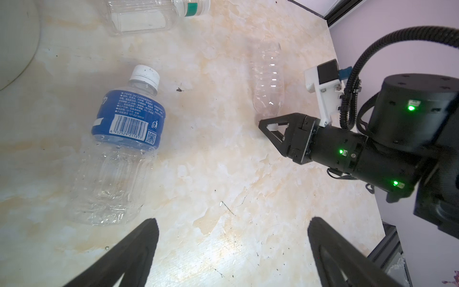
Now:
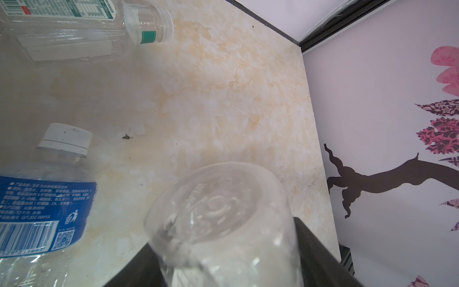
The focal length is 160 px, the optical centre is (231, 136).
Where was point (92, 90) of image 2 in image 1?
[154, 53]
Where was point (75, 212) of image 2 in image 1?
[156, 121]
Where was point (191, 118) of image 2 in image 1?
[226, 80]
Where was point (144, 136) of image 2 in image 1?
[191, 90]
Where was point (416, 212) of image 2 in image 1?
out of view
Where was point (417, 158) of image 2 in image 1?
out of view
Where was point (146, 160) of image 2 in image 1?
[194, 109]
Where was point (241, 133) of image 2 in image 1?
[271, 96]
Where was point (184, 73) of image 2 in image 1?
[218, 42]
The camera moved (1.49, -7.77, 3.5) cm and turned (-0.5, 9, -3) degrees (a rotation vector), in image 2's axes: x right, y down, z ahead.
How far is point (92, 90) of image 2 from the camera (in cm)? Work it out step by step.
Same point in image 1: (154, 53)
Lens distortion: small, but non-square pixels can throw off triangulation
Depth by eye ~ 18.9 cm
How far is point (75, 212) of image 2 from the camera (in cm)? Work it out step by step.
Same point in image 1: (156, 121)
Lens distortion: small, but non-square pixels can throw off triangulation
Depth by eye ~ 12.6 cm
